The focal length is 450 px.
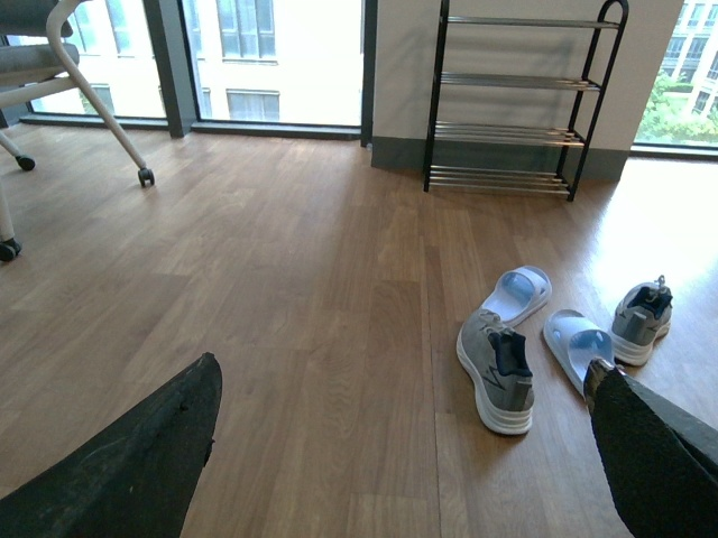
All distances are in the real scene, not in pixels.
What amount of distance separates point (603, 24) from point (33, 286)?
1.690 metres

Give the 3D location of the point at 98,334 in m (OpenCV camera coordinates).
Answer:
(-0.525, 0.121, 0.896)

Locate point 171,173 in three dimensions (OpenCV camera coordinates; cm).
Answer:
(-73.0, -39.5, 173.6)

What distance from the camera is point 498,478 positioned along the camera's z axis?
635 mm

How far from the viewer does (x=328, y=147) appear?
2.032 metres

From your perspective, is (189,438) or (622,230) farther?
(622,230)

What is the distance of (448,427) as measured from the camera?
2.318 feet

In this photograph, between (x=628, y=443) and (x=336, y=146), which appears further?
(x=336, y=146)

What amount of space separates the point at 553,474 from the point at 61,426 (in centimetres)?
75.3

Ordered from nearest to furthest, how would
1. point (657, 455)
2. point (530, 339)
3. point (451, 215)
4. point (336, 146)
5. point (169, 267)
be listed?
1. point (657, 455)
2. point (530, 339)
3. point (169, 267)
4. point (451, 215)
5. point (336, 146)

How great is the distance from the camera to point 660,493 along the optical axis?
0.077 meters

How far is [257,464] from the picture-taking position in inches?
25.59

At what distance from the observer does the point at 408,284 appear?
1046mm

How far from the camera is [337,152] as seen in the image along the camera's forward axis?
6.435ft

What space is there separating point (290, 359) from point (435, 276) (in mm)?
424

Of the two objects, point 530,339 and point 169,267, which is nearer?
point 530,339

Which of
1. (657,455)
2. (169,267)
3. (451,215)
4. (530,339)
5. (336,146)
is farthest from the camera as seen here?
(336,146)

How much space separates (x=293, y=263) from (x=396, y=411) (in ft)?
1.737

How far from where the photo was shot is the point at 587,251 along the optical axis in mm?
1189

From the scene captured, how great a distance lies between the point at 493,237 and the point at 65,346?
3.466 ft

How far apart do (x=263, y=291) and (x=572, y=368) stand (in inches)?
25.78

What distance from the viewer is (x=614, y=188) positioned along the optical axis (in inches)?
62.34

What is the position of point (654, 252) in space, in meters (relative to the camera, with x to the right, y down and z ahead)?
(0.795, -0.059, 1.191)
